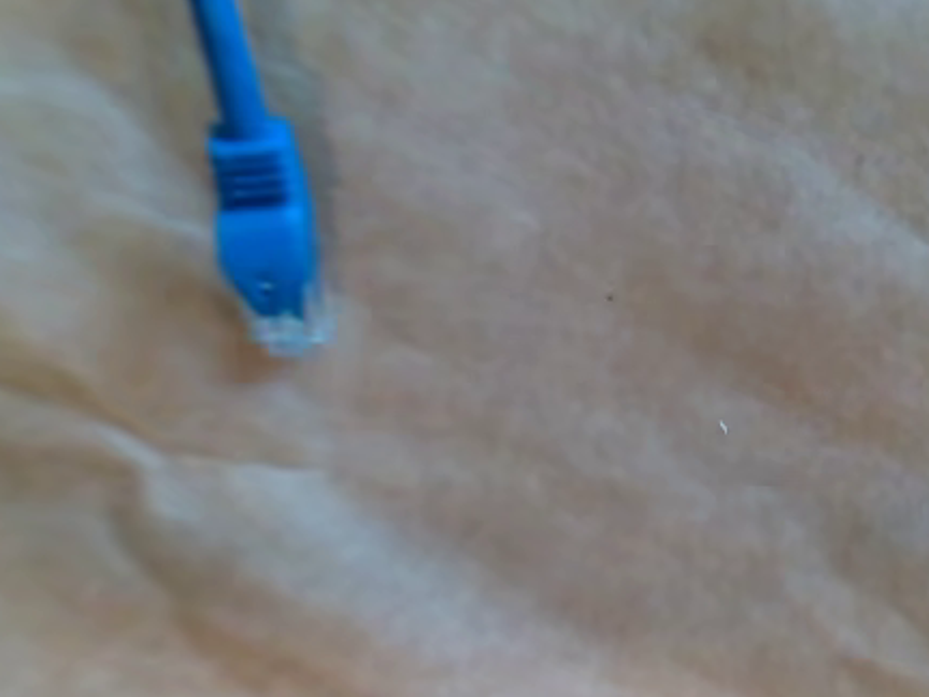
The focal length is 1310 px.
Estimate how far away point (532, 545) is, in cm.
23.9
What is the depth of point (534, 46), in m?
0.206
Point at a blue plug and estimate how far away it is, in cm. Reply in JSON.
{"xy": [267, 229], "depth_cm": 20.2}
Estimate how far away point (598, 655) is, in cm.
25.3
